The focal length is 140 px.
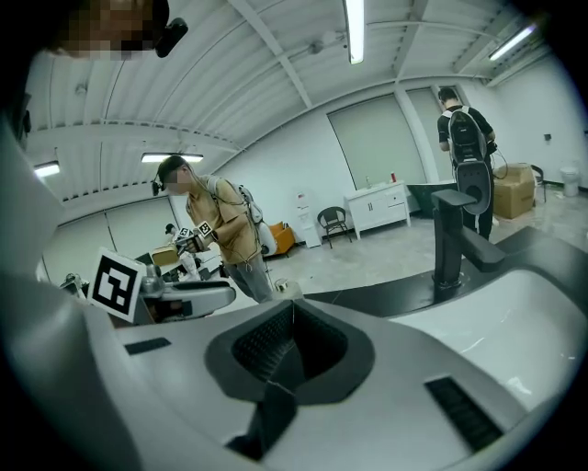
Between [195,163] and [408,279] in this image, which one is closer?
[408,279]

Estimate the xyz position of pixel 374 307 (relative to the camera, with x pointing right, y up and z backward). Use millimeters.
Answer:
(160, -149, -236)

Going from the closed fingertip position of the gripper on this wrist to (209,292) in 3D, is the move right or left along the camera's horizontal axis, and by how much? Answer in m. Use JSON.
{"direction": "left", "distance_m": 0.104}

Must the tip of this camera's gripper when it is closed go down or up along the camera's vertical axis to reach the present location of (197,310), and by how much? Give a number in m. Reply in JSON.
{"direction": "down", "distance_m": 0.045}

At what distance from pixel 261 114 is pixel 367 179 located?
7.676 ft

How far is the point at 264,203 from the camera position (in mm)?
3163

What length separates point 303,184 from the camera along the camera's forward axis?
2778mm

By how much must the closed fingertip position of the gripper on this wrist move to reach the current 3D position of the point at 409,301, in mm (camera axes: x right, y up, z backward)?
(229, -79, -100)

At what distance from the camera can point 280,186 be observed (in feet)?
9.606

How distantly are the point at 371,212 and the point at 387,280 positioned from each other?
1278 millimetres

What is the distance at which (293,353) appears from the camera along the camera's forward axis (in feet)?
0.672

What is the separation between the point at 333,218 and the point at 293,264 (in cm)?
117.3

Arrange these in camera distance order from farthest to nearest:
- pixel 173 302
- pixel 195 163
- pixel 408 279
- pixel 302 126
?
pixel 195 163
pixel 302 126
pixel 408 279
pixel 173 302

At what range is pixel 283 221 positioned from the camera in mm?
3148

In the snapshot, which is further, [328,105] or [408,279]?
[328,105]

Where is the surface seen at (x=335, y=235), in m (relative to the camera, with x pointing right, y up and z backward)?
(0.885, -0.042, -2.896)

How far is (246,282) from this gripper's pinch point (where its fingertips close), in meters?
0.971

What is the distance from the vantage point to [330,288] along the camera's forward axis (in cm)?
145.1

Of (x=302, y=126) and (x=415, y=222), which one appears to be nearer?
(x=415, y=222)

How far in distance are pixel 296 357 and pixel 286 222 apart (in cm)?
298.2

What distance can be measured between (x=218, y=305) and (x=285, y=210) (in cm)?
296.1

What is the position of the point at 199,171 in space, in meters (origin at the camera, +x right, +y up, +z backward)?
(-2.647, 1.722, -3.269)

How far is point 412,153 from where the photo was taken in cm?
200.8

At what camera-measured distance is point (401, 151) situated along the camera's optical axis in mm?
2066

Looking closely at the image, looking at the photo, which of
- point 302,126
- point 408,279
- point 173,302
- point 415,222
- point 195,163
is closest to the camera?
point 173,302

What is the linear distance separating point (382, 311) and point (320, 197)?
271.5cm

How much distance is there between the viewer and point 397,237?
183.9 cm
